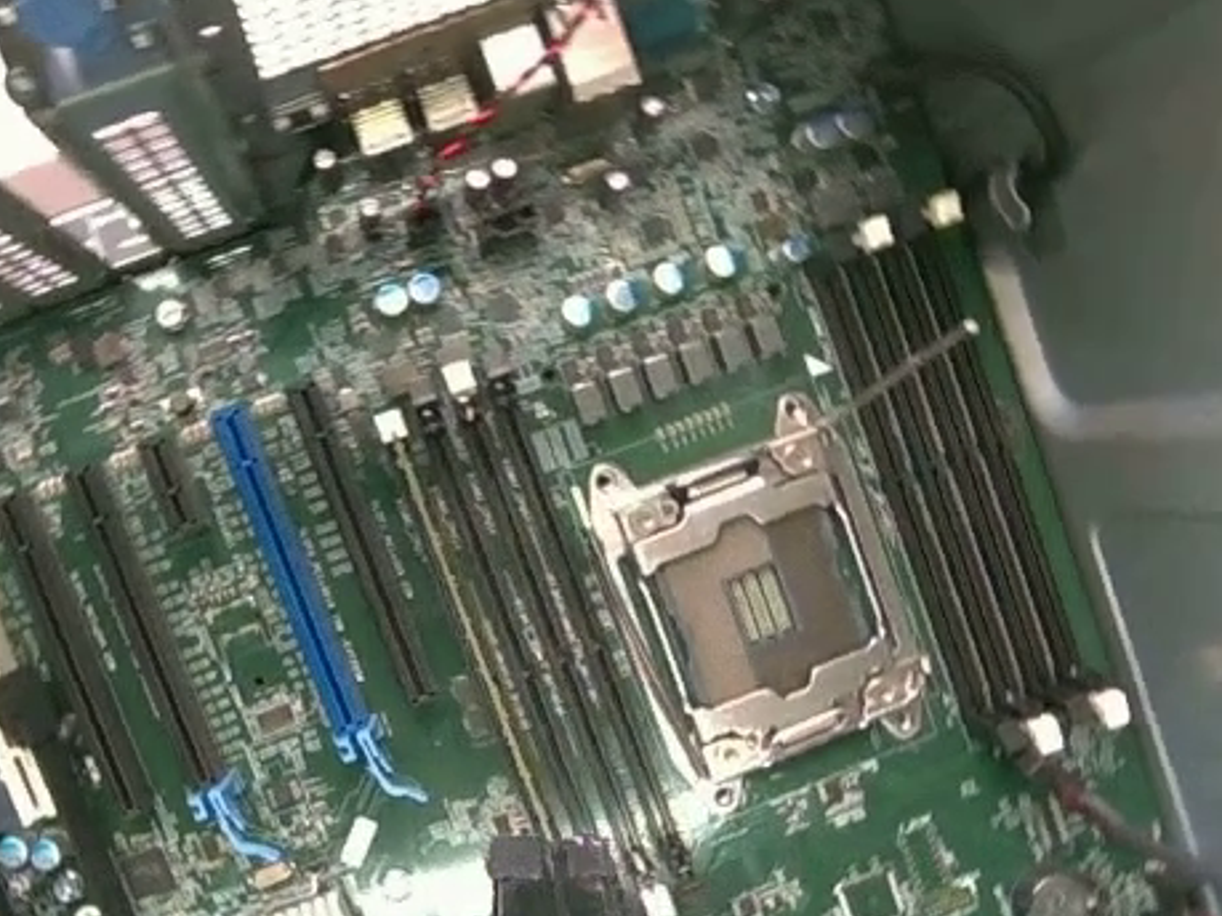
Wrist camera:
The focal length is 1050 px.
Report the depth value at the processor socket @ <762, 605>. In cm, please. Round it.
I'd estimate 29 centimetres.
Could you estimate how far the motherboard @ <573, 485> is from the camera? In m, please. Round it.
The motherboard @ <573, 485> sits about 0.29 metres away.
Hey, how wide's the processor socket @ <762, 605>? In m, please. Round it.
Probably around 0.08 metres.
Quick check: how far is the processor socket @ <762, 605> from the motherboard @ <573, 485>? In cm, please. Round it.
Somewhere around 6 centimetres.
